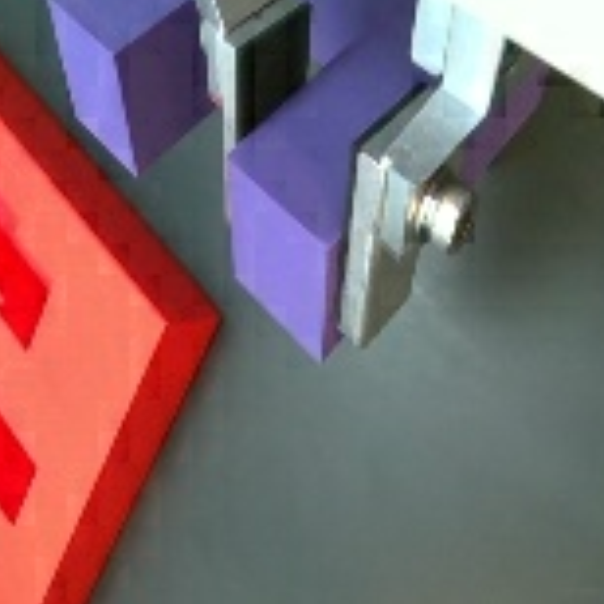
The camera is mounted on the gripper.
Query: Need depth of pixel (147,405) from the camera. No need to be exact.
Result: Estimated at 30 cm.
Query: Need depth of pixel (354,1) from the camera. No need to be exact.
Result: Estimated at 19 cm.
Query: Need depth of pixel (178,445) from the camera. No need to be exact.
Result: Estimated at 34 cm.
Query: Need depth of pixel (17,9) from the camera. No need to be exact.
Result: Estimated at 38 cm.
Query: Need depth of pixel (315,468) from the camera. No need to be exact.
Result: Estimated at 31 cm.
Query: Need depth of pixel (221,511) from the camera. No need to be exact.
Result: Estimated at 33 cm.
Query: distance camera pixel (327,347)
No need to be exact.
Result: 15 cm from the camera.
Query: What is the distance between pixel (221,511) and pixel (147,405), measured point to point? No need to be exact.
Result: Around 6 cm.
